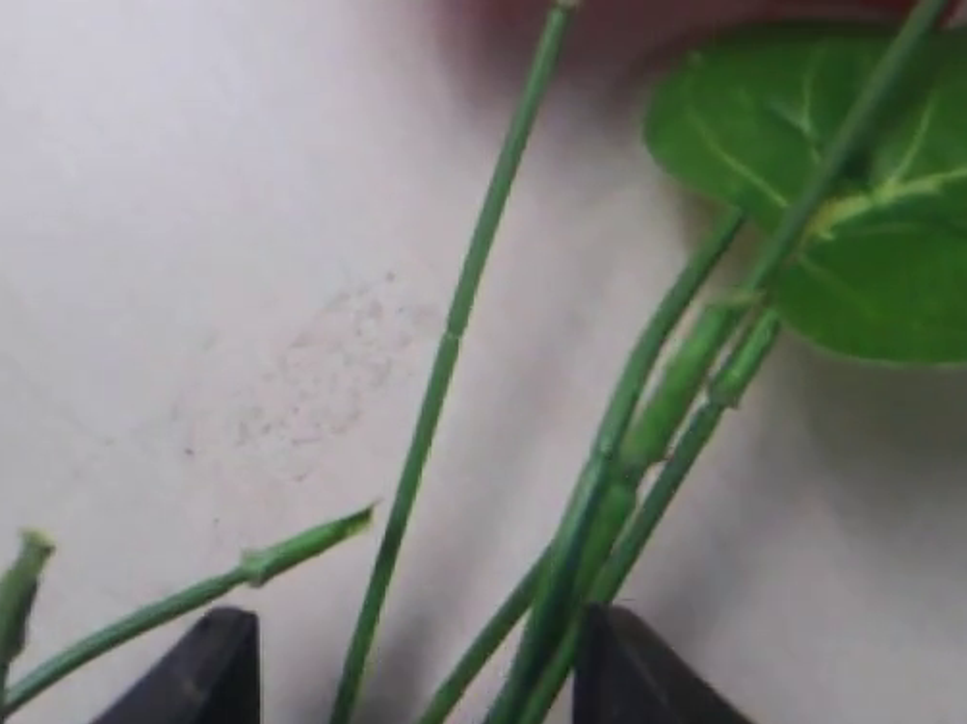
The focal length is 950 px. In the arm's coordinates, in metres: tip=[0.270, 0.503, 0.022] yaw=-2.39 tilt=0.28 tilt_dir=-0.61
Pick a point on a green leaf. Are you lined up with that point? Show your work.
Green leaf: at (862, 193)
Going straight down, the gripper lands at: (428, 610)
Error right in the image ≈ 0.049 m
Error up in the image ≈ 0.060 m
Image right, in the arm's axes = (cos(yaw), sin(yaw)) = (cos(-2.39), sin(-2.39)) = (-0.731, -0.683)
Image up, in the arm's axes = (-sin(yaw), cos(yaw)) = (0.683, -0.731)
Move = error right * image right + error up * image up = 0.049 * (-0.731, -0.683) + 0.060 * (0.683, -0.731) = (0.005, -0.077) m
Goal = tip + move = (0.270, 0.503) + (0.005, -0.077) = (0.275, 0.426) m
Distance to move = sqrt(0.005^2 + (-0.077)^2) = 0.077 m
Lined up (within 0.02 m)? 0.077 >= 0.02, so no
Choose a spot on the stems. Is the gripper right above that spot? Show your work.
Stems: at (584, 557)
Going straight down, the gripper lands at: (428, 610)
Error right in the image ≈ 0.023 m
Error up in the image ≈ 0.010 m
Image right, in the arm's axes = (cos(yaw), sin(yaw)) = (cos(-2.39), sin(-2.39)) = (-0.731, -0.683)
Image up, in the arm's axes = (-sin(yaw), cos(yaw)) = (0.683, -0.731)
Move = error right * image right + error up * image up = 0.023 * (-0.731, -0.683) + 0.010 * (0.683, -0.731) = (-0.010, -0.023) m
Goal = tip + move = (0.270, 0.503) + (-0.010, -0.023) = (0.260, 0.480) m
Distance to move = sqrt((-0.010)^2 + (-0.023)^2) = 0.025 m
Lined up (within 0.02 m)? 0.025 >= 0.02, so no
